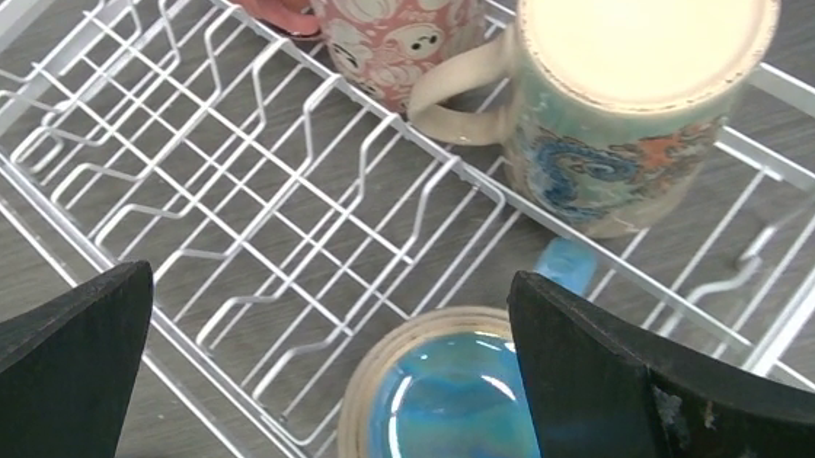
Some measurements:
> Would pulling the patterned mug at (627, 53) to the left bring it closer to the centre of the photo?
yes
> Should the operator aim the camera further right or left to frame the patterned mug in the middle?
right
